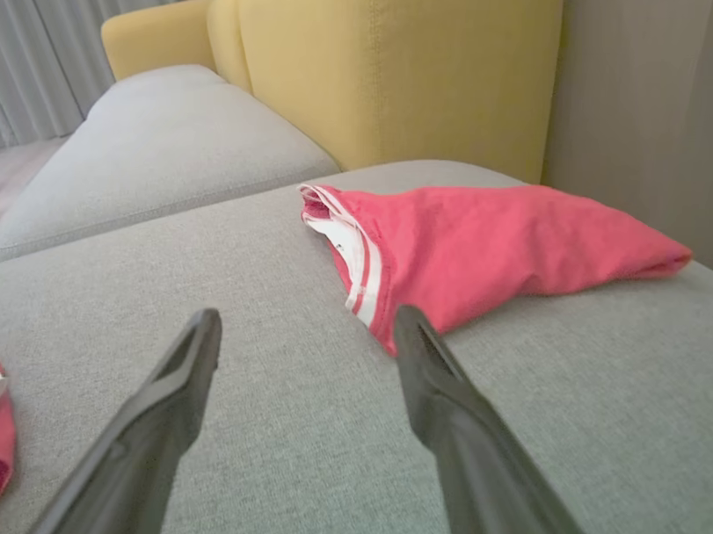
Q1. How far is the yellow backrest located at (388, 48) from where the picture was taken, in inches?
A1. It's about 23.1 inches away.

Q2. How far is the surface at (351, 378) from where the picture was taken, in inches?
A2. About 8.8 inches from the camera.

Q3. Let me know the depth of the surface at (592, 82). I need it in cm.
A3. Close to 65.3 centimeters.

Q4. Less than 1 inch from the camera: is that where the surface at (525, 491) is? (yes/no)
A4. no

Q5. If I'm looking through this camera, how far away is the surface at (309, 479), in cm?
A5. Its depth is about 18.0 centimeters.

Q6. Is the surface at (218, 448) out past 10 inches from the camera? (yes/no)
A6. no

